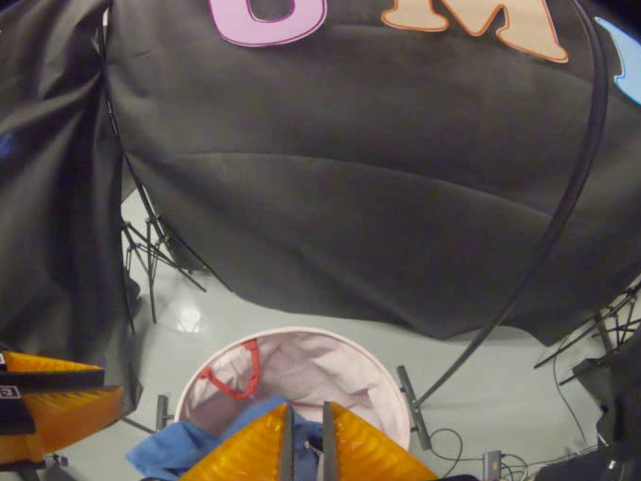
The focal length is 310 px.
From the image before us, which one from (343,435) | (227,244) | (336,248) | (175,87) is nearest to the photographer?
(343,435)

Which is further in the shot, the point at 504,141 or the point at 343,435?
the point at 504,141

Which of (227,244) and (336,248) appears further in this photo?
(227,244)

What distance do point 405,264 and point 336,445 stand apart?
26.09 inches

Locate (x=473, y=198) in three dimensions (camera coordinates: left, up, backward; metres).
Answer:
(-0.303, 0.104, -0.545)

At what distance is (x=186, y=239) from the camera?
87.7cm

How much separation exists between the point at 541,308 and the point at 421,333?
0.44 metres

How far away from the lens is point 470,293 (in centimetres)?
72.3

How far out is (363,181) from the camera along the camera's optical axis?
0.59 m

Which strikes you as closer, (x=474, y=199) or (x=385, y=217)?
(x=474, y=199)

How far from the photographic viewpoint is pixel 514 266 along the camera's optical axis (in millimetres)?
614

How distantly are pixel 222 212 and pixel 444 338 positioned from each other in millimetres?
834

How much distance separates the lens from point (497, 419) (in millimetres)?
710

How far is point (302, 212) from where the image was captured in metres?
0.69

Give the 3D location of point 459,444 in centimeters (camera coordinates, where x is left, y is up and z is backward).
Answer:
(-45.5, -69.2, -66.3)

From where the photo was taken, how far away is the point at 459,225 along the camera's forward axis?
0.59m

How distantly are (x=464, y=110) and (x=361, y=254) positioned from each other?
44.7cm

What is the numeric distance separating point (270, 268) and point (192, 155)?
1.380 feet

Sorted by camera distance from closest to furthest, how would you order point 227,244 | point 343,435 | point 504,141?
point 343,435
point 504,141
point 227,244

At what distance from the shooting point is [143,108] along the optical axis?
0.58 metres

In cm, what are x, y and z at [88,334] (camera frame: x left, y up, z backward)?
(70.9, -29.4, -68.1)

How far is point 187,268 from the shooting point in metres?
1.03

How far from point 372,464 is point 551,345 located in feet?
4.25
